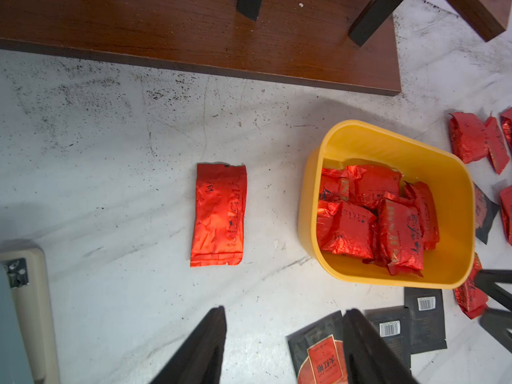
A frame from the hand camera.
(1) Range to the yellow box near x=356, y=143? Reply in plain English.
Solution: 29 cm from the camera.
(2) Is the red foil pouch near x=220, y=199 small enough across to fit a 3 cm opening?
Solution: no
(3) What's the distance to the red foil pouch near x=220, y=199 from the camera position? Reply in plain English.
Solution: About 24 cm.
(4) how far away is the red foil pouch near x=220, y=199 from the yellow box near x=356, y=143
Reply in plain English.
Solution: That's roughly 18 cm.
